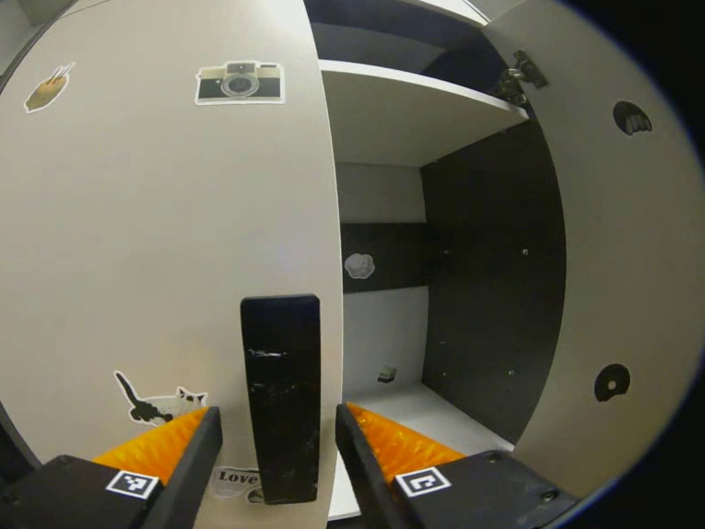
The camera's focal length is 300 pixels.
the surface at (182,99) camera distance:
4.7 inches
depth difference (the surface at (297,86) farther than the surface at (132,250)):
1.0 inches
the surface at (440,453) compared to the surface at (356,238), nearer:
The surface at (440,453)
